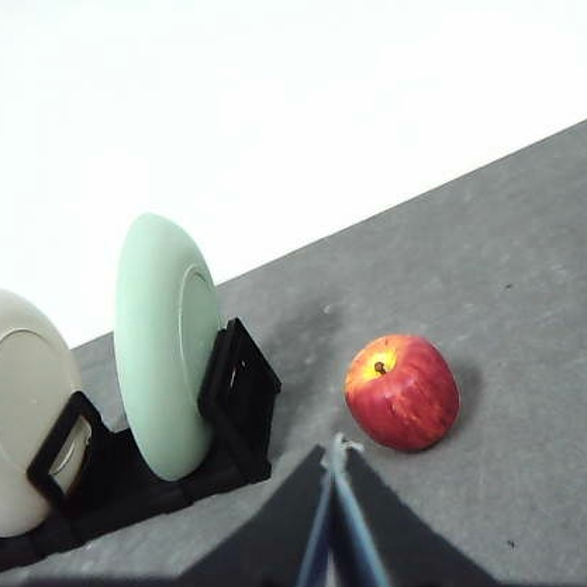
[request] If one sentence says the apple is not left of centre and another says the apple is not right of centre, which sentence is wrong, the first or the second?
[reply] the second
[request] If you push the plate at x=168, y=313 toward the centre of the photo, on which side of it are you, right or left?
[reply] left
